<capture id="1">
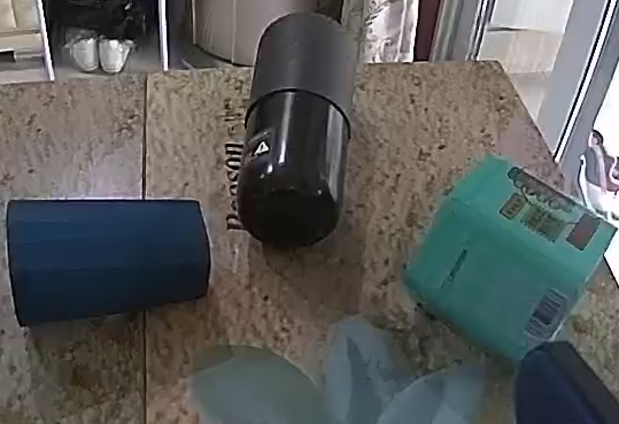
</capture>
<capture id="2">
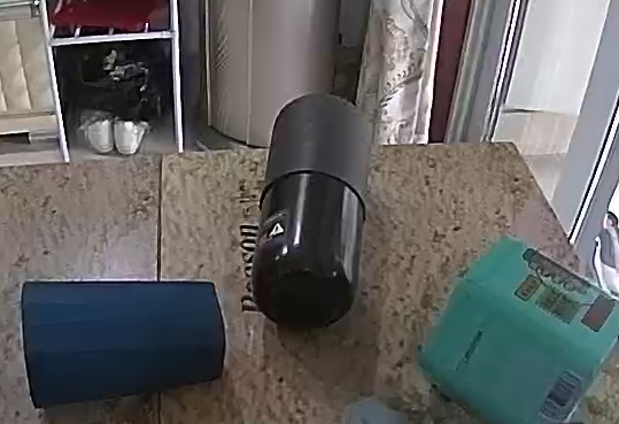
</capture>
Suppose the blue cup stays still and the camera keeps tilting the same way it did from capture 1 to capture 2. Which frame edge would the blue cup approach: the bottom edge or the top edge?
The bottom edge
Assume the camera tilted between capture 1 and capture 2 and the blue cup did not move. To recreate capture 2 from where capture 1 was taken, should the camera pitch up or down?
Up
